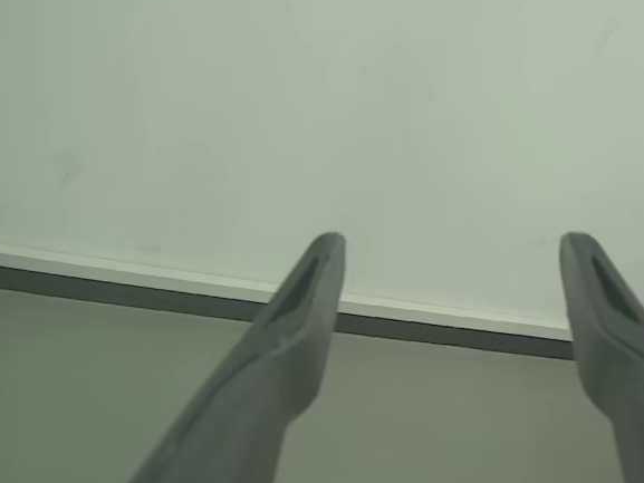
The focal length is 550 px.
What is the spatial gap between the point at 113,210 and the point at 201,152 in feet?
0.433

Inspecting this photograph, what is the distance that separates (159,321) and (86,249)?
0.122 metres

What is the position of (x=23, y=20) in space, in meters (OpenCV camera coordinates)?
(-0.273, -0.206, 0.550)

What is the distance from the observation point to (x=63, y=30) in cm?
55.3

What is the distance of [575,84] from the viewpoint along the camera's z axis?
0.534 m

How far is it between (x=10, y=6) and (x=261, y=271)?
374 millimetres

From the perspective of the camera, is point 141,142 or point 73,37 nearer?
point 73,37

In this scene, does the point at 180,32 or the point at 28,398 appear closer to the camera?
the point at 180,32

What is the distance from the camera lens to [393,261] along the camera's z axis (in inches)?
27.46

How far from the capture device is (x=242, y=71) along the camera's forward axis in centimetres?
56.1

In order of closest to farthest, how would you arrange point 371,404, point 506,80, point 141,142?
1. point 506,80
2. point 141,142
3. point 371,404

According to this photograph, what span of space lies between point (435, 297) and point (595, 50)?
0.373 metres

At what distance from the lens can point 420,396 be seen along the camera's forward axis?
2.331 ft

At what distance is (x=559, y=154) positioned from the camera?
1.920 feet

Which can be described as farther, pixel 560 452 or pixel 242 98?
pixel 560 452

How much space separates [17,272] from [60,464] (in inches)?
9.84

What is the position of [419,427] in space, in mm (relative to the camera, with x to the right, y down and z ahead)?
(118, 228, 676)

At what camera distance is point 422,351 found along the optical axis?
0.765 meters

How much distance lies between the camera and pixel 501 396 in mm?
724

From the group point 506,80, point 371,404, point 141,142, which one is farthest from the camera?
point 371,404

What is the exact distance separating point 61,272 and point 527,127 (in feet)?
1.873

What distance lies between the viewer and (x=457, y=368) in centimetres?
75.0

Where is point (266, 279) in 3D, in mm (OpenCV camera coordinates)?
(-67, 47, 728)
